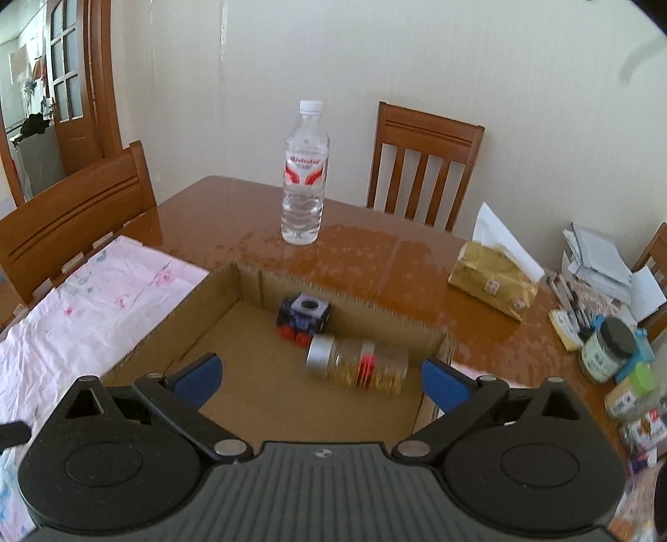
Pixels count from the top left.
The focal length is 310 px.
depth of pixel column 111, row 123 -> Roughly 140.1 cm from the viewpoint.
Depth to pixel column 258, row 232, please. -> The camera is 51.7 cm from pixel column 258, row 232.
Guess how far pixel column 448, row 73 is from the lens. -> I'd estimate 83.8 cm.
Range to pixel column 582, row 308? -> Looks like 40.1 cm.
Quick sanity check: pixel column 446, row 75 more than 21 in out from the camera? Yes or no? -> Yes.
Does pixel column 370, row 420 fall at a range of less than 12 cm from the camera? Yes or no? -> No.
